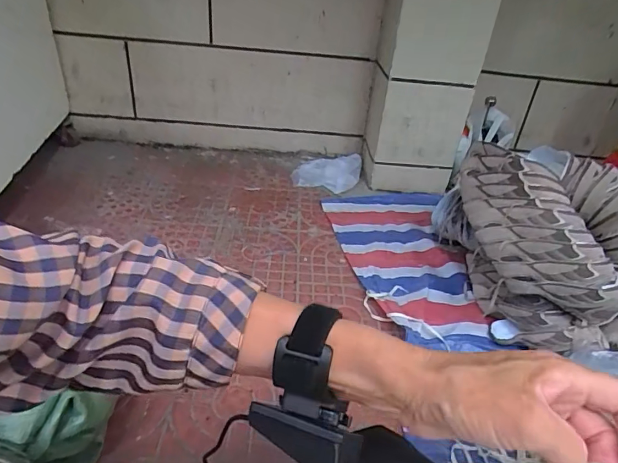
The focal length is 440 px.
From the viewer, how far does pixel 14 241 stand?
0.251 meters

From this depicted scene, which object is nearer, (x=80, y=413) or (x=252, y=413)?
(x=252, y=413)

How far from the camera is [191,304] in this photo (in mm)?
268

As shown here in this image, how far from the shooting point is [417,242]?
4.461 ft

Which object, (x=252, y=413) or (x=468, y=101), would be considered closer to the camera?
(x=252, y=413)

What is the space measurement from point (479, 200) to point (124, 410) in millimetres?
899

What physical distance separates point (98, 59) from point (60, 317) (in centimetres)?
162.7

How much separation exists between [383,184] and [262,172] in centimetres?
47.0

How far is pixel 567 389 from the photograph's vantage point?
221mm

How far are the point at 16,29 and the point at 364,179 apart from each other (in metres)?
1.167

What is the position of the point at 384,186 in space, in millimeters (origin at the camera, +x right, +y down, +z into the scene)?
(275, -166, 1589)

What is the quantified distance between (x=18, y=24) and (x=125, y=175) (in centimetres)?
53.7

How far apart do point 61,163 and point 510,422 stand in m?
1.741

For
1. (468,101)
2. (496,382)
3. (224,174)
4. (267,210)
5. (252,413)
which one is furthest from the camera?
(224,174)

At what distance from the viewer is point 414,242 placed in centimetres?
136.2

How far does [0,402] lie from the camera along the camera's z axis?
0.267 meters

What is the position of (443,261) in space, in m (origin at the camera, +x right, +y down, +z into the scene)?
(0.392, 0.087, 1.271)

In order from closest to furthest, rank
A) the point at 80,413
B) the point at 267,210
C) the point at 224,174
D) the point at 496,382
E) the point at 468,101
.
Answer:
1. the point at 496,382
2. the point at 80,413
3. the point at 468,101
4. the point at 267,210
5. the point at 224,174

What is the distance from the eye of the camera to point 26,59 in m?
1.344

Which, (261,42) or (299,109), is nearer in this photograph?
(261,42)

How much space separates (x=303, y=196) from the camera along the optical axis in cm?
157.0

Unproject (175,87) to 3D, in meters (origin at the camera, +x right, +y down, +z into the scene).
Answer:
(-0.503, -0.543, 1.659)

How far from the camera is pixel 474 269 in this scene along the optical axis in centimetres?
118.5
